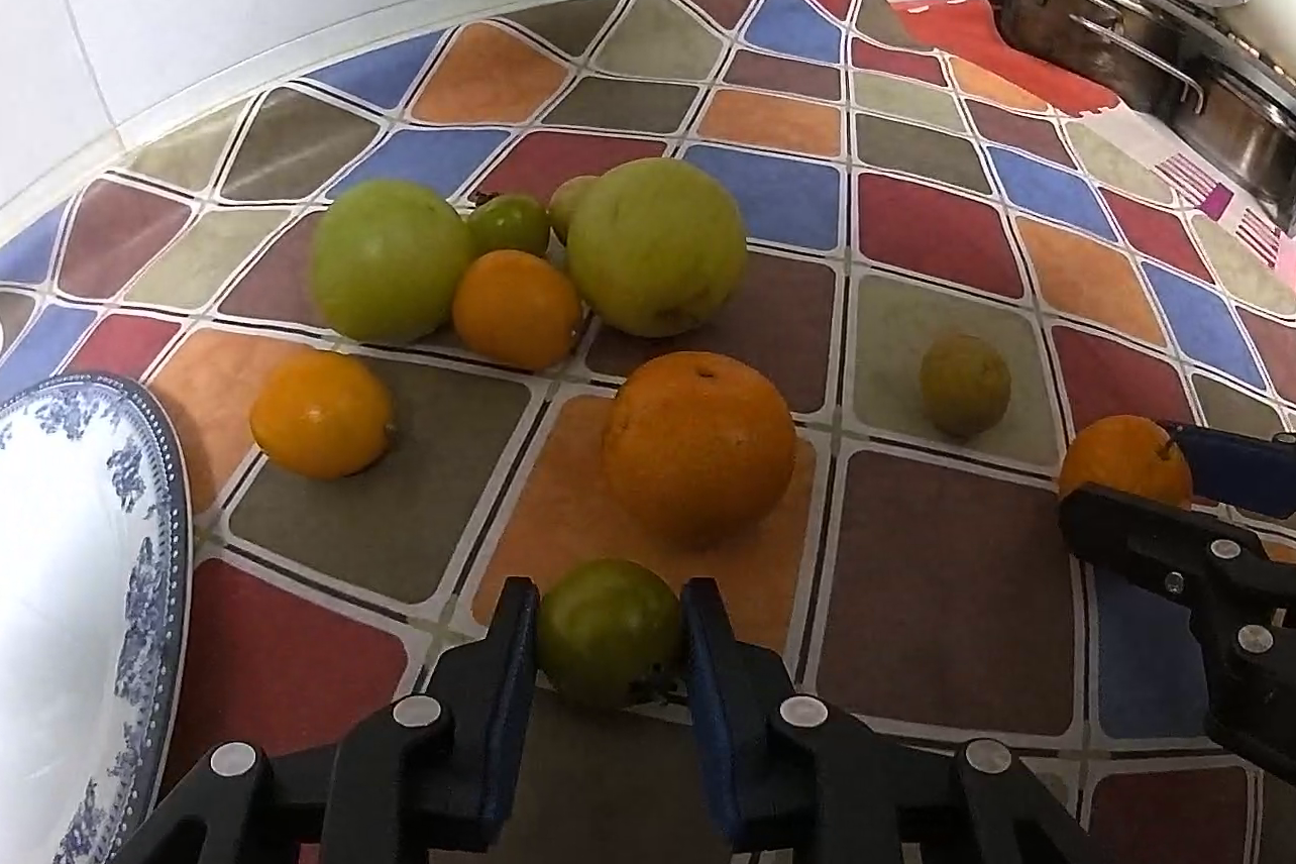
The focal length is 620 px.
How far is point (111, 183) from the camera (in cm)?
21.9
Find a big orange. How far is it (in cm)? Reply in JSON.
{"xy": [699, 447], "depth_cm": 11.7}
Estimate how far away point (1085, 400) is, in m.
0.158
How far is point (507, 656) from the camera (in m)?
0.093
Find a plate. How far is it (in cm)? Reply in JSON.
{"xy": [152, 480], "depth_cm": 14.1}
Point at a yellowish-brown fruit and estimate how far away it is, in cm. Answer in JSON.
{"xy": [965, 385], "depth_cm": 13.8}
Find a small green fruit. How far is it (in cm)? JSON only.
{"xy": [609, 629], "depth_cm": 10.2}
